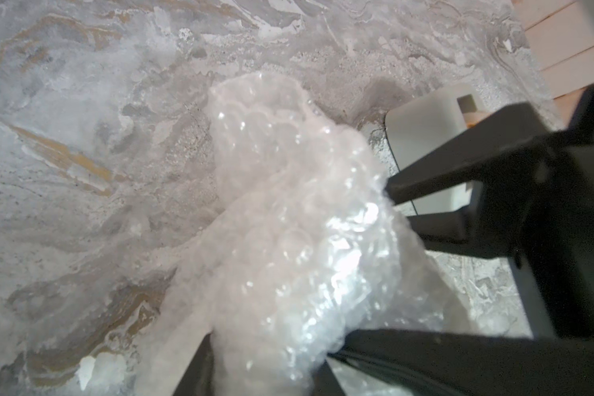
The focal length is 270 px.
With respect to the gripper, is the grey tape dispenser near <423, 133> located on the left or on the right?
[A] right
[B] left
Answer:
A
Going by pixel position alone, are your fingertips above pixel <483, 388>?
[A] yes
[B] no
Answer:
A
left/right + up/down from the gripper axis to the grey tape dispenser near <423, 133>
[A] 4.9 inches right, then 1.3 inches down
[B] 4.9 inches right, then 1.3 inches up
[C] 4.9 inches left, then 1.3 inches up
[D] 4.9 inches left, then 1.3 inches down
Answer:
B
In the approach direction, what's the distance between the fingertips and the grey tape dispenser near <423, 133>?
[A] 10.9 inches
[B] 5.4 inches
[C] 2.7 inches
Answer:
B
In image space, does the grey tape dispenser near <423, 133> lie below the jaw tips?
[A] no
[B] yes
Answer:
A
